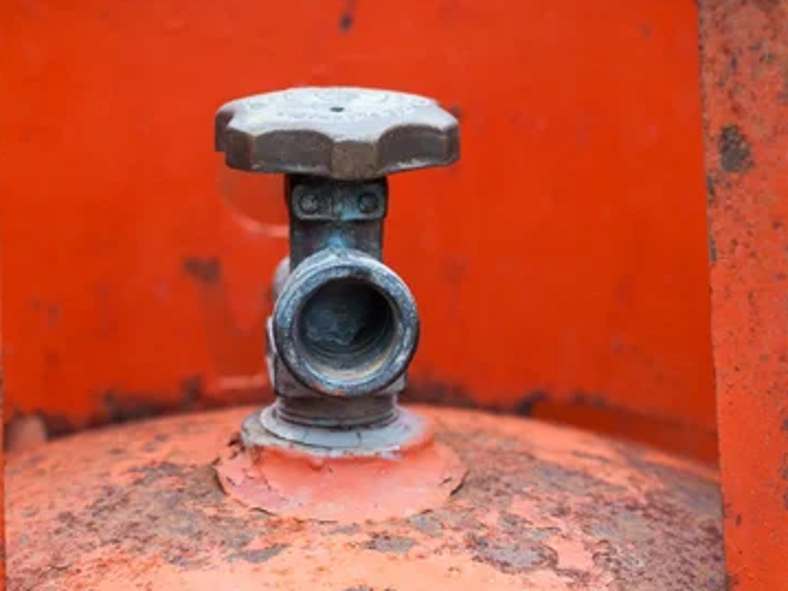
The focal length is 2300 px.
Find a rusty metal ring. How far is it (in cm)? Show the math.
Pixel: (345, 324)
Edge pixels: (299, 264), (391, 383)
Size in pixels = sqrt((391 - 299)^2 + (383 - 264)^2) = 150 px
Real size: about 3.2 cm
Depth = focal length * real size / size in pixels = 2300 * 3.2 / 150 = 49.1 cm
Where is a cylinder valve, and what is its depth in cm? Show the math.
Pixel: (336, 255)
Edge pixels: (336, 88), (341, 449)
Size in pixels = sqrt((341 - 336)^2 + (449 - 88)^2) = 361 px
Real size: about 7.7 cm
Depth = focal length * real size / size in pixels = 2300 * 7.7 / 361 = 49.1 cm
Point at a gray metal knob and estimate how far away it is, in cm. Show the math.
Pixel: (336, 132)
Edge pixels: (216, 132), (457, 135)
Size in pixels = sqrt((457 - 216)^2 + (135 - 132)^2) = 241 px
Real size: about 5.1 cm
Depth = focal length * real size / size in pixels = 2300 * 5.1 / 241 = 48.7 cm
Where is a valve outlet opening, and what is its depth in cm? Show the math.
Pixel: (347, 330)
Edge pixels: (319, 376), (376, 288)
Size in pixels = sqrt((376 - 319)^2 + (376 - 288)^2) = 105 px
Real size: about 2.3 cm
Depth = focal length * real size / size in pixels = 2300 * 2.3 / 105 = 50.4 cm
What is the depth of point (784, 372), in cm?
46.3
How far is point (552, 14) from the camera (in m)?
0.66
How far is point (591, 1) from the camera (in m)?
0.66
